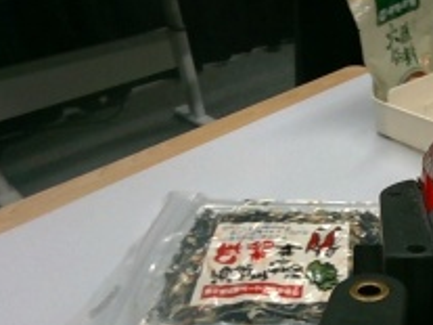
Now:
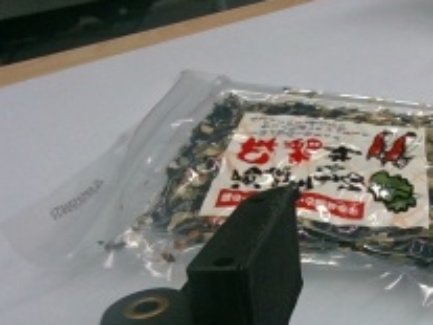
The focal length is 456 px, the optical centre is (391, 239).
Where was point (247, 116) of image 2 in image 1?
[220, 226]
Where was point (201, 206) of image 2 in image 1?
[191, 299]
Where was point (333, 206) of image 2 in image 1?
[281, 290]
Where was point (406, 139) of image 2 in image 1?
[335, 233]
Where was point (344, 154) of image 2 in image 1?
[289, 250]
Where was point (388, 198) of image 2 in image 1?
[319, 280]
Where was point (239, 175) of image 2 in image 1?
[216, 273]
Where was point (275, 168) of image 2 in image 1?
[240, 266]
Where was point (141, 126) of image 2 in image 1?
[143, 242]
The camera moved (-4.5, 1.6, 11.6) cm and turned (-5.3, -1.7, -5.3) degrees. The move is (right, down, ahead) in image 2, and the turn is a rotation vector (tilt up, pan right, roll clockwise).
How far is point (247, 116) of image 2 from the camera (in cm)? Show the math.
Same point in image 1: (220, 226)
Lens distortion: small
Corrected for the turn = (220, 226) rotated by (5.3, 1.7, 5.3) degrees = (238, 169)
Disparity in y = 169 - 116 = 53 px
Pixels from centre = 169 - 239 = -70 px
Depth = (focal length * move down - pixels from centre * move ahead) / disparity = (456 * 1.6 - (-70) * 11.6) / 53 = (729.6 - (-812)) / 53 = 1541.6 / 53 = 29.1 cm
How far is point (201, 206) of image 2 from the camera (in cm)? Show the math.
Same point in image 1: (191, 299)
Lens distortion: small
Corrected for the turn = (191, 299) rotated by (5.3, 1.7, 5.3) degrees = (205, 238)
Disparity in y = 238 - 206 = 32 px
Pixels from centre = 238 - 239 = -1 px
Depth = (focal length * move down - pixels from centre * move ahead) / disparity = (456 * 1.6 - (-1) * 11.6) / 32 = (729.6 - (-11.6)) / 32 = 741.2 / 32 = 23.2 cm
